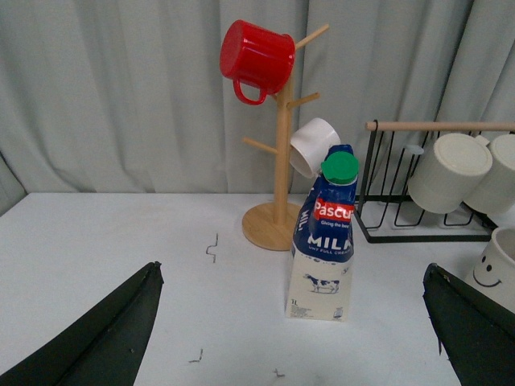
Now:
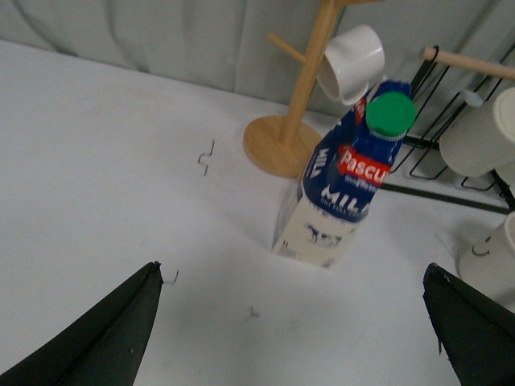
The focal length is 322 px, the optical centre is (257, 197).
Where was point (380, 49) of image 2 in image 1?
[333, 131]
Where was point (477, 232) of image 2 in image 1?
[474, 261]
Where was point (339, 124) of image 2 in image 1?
[312, 189]
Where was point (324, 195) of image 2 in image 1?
[310, 242]
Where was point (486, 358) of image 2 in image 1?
on the gripper
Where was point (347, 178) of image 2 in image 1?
[322, 222]
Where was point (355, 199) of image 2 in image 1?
[335, 239]
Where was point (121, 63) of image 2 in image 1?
[132, 190]
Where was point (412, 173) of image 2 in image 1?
[396, 223]
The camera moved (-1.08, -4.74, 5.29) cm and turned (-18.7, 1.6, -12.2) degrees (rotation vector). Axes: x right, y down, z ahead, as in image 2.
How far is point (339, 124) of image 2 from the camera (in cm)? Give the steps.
Match in image 1: (312, 189)
Lens distortion: small
Without the rotation = (312, 189) rotated by (18.7, -1.6, 12.2) degrees = (318, 92)
Disparity in y = 92 - 124 = -32 px
Pixels from centre = 92 - 197 = -105 px
Depth = (focal length · move down - pixels from centre · move ahead) / disparity = (322 · (-4.74) - (-105) · 5.29) / (-32) = (-1526.28 - (-555.45)) / (-32) = -970.83 / (-32) = 30.3 cm
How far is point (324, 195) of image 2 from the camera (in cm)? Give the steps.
Match in image 1: (310, 242)
Lens distortion: small
Without the rotation = (310, 242) rotated by (18.7, -1.6, 12.2) degrees = (301, 146)
Disparity in y = 146 - 195 = -49 px
Pixels from centre = 146 - 197 = -51 px
Depth = (focal length · move down - pixels from centre · move ahead) / disparity = (322 · (-4.74) - (-51) · 5.29) / (-49) = (-1526.28 - (-269.79)) / (-49) = -1256.49 / (-49) = 25.6 cm
